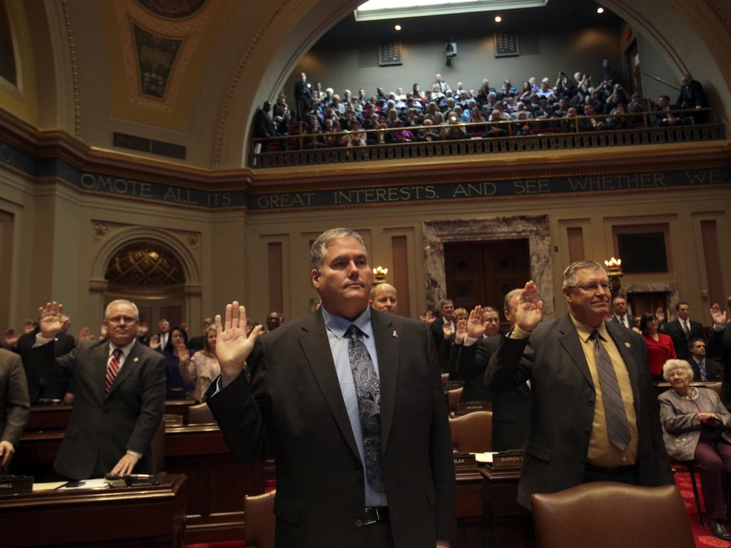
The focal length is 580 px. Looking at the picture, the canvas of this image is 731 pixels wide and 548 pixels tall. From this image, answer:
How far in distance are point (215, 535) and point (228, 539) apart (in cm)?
10

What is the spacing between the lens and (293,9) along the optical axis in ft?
38.2

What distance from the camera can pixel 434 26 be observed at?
16067 millimetres

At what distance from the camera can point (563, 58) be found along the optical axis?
16.0 m

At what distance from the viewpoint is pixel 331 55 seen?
53.4 feet

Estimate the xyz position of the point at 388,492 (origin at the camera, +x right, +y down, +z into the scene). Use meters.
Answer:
(0.06, 0.63, 1.68)

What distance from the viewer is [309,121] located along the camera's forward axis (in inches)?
499

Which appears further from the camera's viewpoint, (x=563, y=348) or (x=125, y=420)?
(x=125, y=420)

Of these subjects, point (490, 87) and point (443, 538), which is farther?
point (490, 87)

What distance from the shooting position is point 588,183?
11571 millimetres

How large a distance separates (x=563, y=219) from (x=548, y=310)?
187 cm

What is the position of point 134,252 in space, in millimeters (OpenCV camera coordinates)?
(-4466, -423, 11084)

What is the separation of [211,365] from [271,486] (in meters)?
1.41

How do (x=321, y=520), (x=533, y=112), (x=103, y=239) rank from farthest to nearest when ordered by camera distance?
(x=533, y=112)
(x=103, y=239)
(x=321, y=520)

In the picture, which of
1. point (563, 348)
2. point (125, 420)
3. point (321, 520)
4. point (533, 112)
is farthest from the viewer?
point (533, 112)

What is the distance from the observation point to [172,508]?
2.69 metres

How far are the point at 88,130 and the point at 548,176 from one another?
868 cm

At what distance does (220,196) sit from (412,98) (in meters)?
5.18

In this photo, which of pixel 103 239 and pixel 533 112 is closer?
pixel 103 239

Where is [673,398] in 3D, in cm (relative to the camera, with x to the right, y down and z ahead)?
(231, 94, 448)

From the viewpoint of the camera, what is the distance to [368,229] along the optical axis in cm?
1170

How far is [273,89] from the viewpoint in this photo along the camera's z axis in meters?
12.8

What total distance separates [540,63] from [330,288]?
16.1 meters
